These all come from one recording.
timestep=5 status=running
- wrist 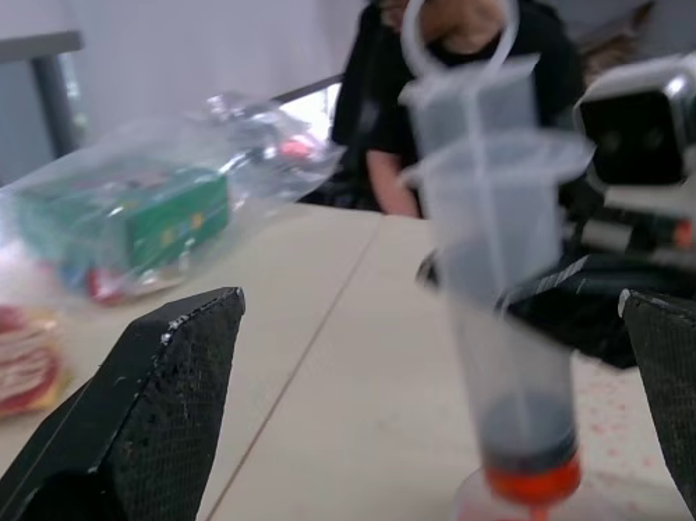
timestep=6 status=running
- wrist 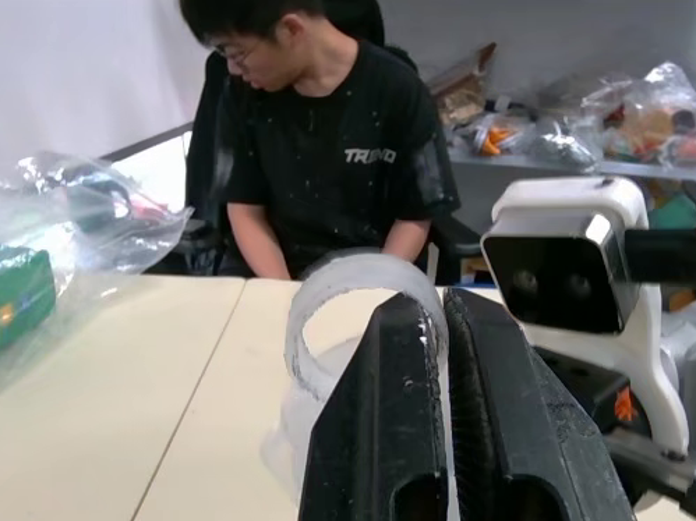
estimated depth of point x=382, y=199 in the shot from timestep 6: 105.3 centimeters
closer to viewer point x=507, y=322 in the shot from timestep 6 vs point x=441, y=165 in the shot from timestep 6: Point x=507, y=322 in the shot from timestep 6
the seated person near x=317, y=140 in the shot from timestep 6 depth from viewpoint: 99.4 centimeters
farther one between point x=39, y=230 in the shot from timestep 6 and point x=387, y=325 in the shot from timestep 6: Point x=39, y=230 in the shot from timestep 6
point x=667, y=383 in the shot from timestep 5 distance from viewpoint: 8.4 centimeters
